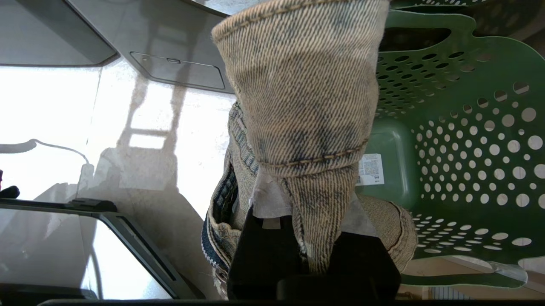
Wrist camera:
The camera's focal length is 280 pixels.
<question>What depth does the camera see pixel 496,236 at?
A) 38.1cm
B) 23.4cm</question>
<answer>A) 38.1cm</answer>
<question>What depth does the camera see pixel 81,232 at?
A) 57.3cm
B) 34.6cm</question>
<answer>B) 34.6cm</answer>
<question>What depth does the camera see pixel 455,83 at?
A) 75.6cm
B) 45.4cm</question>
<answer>B) 45.4cm</answer>
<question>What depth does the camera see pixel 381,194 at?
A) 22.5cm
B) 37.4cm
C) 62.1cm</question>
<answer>C) 62.1cm</answer>
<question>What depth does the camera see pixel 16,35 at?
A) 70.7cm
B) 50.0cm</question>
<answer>B) 50.0cm</answer>
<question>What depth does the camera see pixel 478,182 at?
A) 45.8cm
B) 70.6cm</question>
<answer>A) 45.8cm</answer>
